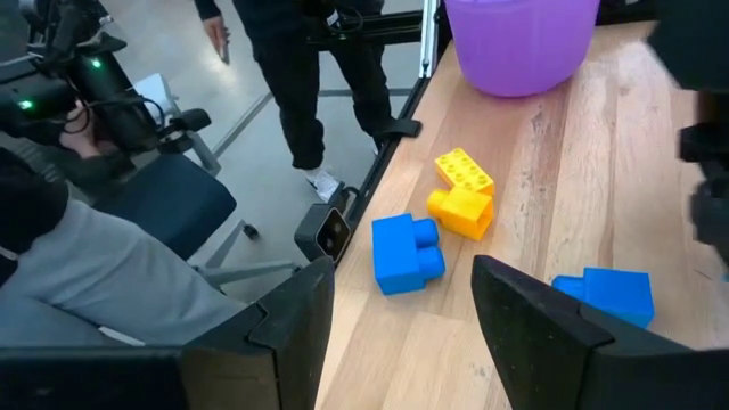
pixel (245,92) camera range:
105.2 in
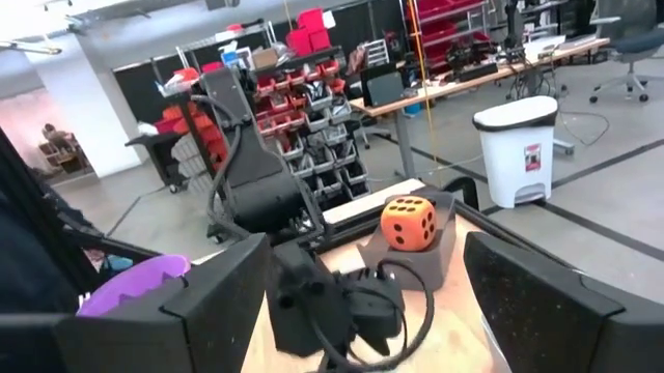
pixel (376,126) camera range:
184.1 in
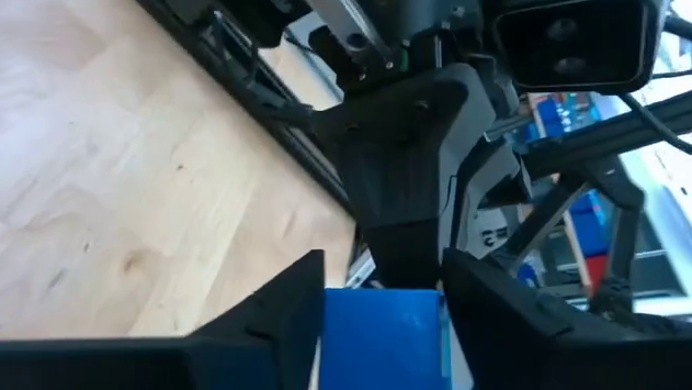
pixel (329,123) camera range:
5.1 in
